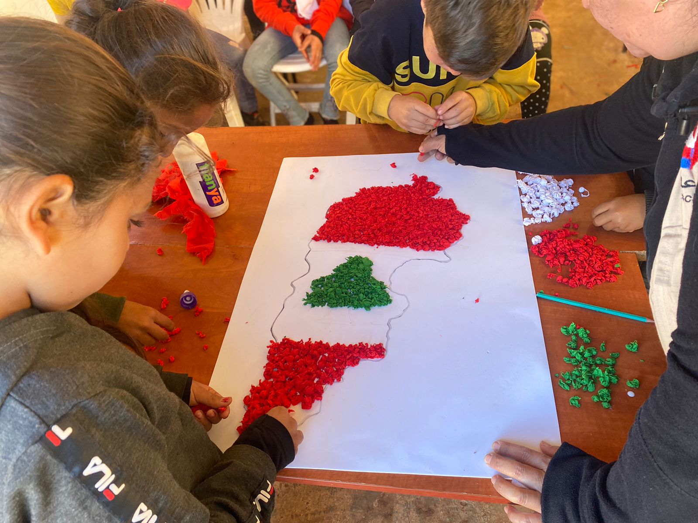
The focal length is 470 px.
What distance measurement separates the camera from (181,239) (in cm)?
97

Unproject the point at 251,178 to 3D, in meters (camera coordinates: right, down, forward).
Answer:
(-0.22, -0.19, 1.07)

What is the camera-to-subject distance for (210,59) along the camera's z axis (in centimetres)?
77

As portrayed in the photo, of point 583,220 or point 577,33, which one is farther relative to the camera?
point 577,33

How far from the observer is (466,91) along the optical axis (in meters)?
1.05

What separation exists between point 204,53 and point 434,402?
25.7 inches

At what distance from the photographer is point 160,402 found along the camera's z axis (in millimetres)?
544

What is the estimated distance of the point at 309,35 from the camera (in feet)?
5.78

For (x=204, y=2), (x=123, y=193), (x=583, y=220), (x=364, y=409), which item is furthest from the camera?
(x=204, y=2)

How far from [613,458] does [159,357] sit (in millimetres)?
677

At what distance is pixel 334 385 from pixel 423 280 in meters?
0.25

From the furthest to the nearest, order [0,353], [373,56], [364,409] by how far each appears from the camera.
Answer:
[373,56] → [364,409] → [0,353]

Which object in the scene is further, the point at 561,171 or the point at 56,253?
the point at 561,171

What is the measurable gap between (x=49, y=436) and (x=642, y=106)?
0.95 meters

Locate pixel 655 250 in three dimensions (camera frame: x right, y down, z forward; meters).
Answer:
(0.40, -0.01, 0.62)

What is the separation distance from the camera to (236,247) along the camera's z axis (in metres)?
0.93

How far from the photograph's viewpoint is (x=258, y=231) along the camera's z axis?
3.15 feet

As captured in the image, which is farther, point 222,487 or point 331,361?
point 331,361

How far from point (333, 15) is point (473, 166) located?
1.10 m

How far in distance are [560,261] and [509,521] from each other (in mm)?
716

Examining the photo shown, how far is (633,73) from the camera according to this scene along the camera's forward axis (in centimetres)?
231

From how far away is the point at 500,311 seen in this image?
2.50 ft

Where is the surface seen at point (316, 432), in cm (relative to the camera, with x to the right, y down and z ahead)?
(-5, 24, 67)
